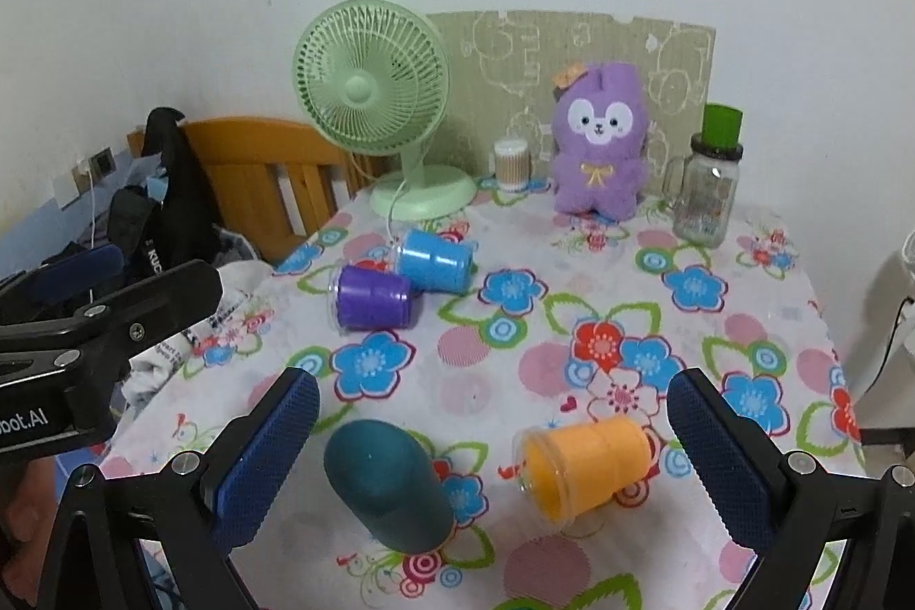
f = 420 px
grip width for the blue cup at (435, 260):
8 centimetres
grip width for the purple cup at (372, 296):
8 centimetres
direct distance the teal cup at (389, 483)–the orange cup at (585, 466):
12 centimetres
direct distance the purple cup at (372, 296)–the blue cup at (435, 260):
8 centimetres
